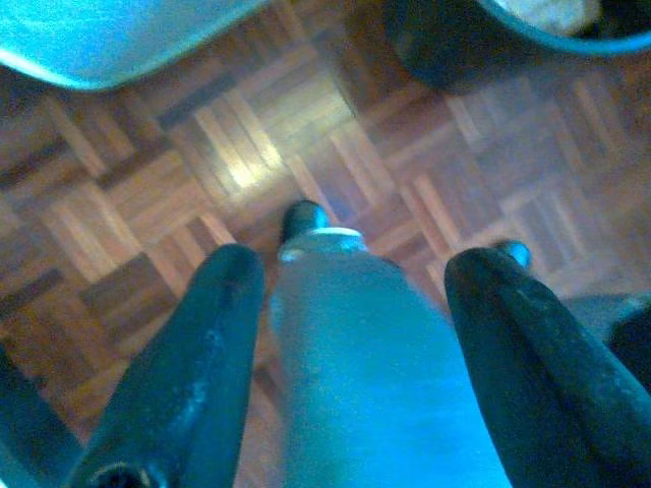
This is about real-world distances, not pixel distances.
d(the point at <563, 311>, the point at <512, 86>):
64.4 cm
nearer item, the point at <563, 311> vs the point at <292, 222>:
the point at <563, 311>
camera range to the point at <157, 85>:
59.1 cm
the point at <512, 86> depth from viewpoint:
61.6 cm
